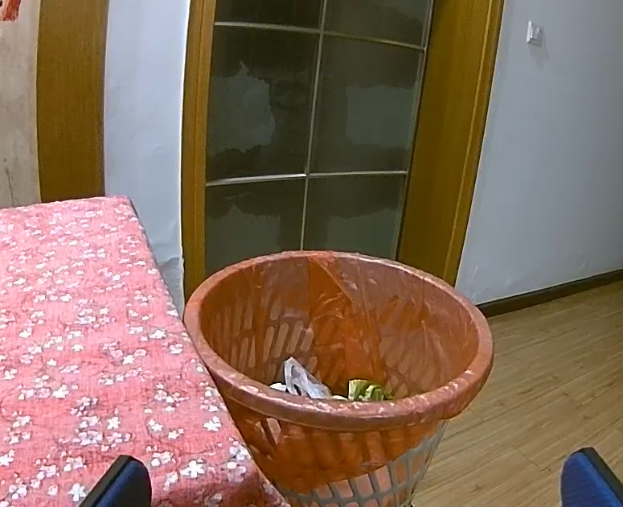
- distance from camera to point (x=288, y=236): 1.8 metres.
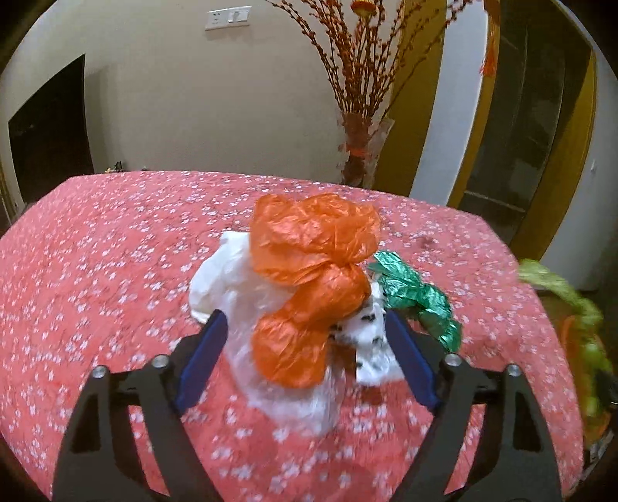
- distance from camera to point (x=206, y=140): 0.8 metres.
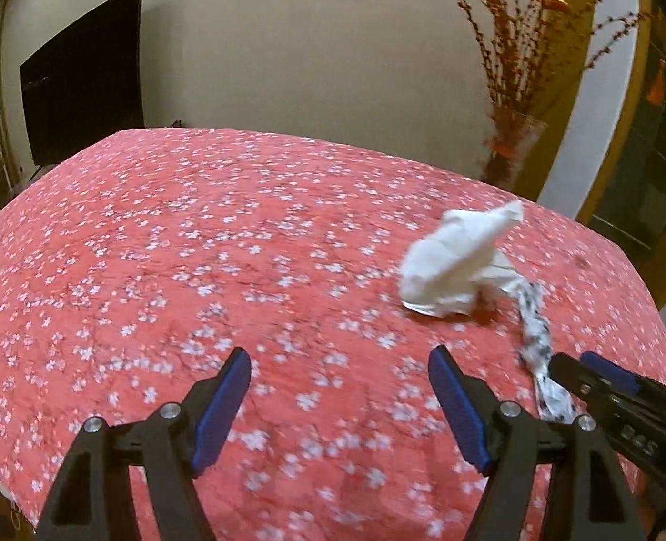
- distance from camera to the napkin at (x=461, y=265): 0.2 metres.
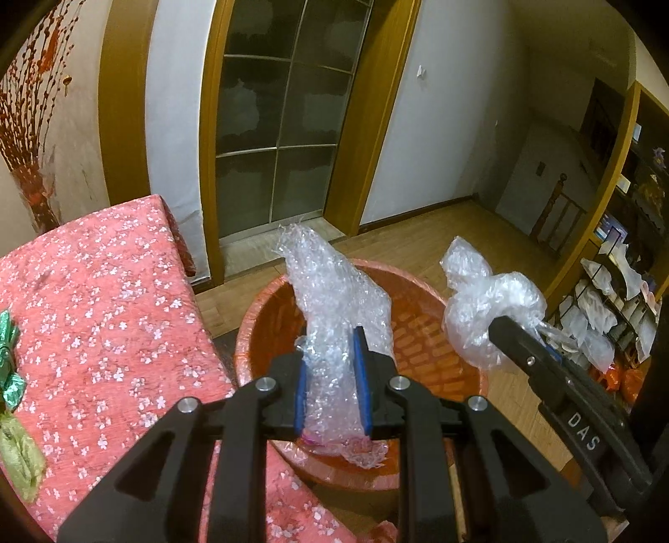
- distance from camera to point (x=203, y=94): 0.6 metres.
